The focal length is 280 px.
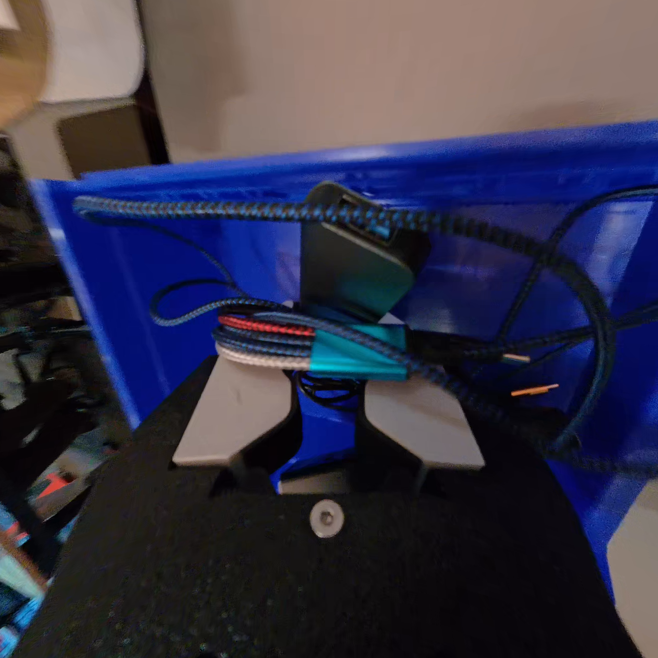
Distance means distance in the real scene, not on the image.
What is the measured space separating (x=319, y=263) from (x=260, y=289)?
0.500 feet

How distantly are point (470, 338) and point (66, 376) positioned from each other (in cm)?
236.4

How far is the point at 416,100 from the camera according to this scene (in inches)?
5.93

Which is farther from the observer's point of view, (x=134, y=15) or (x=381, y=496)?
(x=134, y=15)

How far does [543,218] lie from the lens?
149mm

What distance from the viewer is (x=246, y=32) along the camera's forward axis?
6.41 inches

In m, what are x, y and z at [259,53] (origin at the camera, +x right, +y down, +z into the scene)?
(-0.042, -0.165, 0.165)

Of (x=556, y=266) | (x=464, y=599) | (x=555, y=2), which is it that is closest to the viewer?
(x=464, y=599)

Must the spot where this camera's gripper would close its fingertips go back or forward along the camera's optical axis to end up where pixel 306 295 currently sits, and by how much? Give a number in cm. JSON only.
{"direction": "back", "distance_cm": 4.0}

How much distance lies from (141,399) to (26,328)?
4.428 ft

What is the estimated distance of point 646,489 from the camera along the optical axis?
19.2 centimetres

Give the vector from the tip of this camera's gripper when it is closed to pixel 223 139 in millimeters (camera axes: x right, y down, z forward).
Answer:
(-73, -121, 49)

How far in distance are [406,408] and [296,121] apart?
0.19 metres

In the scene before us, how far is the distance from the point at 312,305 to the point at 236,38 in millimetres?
183

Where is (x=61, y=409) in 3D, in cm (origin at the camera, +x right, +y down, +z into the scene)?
(-159.0, 47.8, 164.1)

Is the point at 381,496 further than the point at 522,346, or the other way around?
the point at 522,346

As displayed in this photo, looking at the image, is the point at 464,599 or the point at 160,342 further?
the point at 160,342

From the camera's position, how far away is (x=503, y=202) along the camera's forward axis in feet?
0.47

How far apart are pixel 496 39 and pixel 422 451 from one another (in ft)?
0.62

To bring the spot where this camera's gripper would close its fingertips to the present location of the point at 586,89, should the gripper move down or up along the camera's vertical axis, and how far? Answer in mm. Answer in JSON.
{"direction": "up", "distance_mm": 101}

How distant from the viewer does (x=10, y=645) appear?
3125 millimetres

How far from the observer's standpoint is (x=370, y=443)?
7.2cm

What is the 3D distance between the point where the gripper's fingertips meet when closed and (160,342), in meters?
0.13

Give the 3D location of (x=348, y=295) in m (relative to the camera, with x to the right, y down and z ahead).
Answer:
(0.007, -0.011, 0.094)

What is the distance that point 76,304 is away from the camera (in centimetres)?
140.6

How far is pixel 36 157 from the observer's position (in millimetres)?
252

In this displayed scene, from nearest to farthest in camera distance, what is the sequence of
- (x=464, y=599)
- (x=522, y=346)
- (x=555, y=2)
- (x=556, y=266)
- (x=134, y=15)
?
1. (x=464, y=599)
2. (x=556, y=266)
3. (x=522, y=346)
4. (x=555, y=2)
5. (x=134, y=15)
